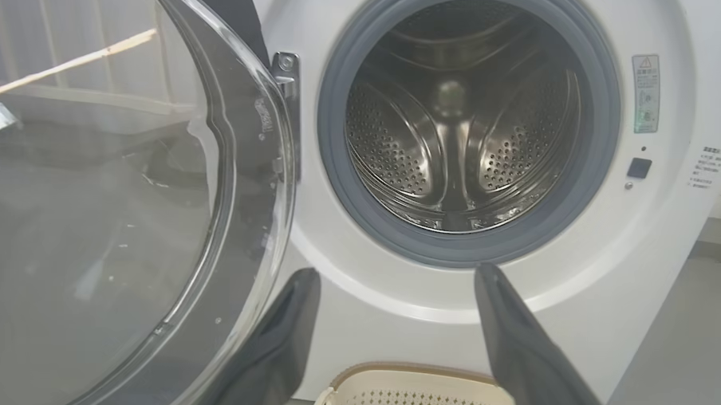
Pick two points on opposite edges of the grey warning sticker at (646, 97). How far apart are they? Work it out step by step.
Real size ~ 7.9 cm
Edge pixels: (646, 55), (647, 132)
Apparent size = sqrt((647 - 646)**2 + (132 - 55)**2) = 77 px
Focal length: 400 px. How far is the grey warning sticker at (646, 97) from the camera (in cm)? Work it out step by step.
Distance = focal length * real size / apparent size = 400 * 7.9 / 77 = 41.0 cm
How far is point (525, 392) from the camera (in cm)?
7.9
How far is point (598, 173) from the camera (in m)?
0.437
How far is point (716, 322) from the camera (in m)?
0.954
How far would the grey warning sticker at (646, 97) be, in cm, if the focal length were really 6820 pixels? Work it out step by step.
Distance = focal length * real size / apparent size = 6820 * 7.9 / 77 = 699.7 cm
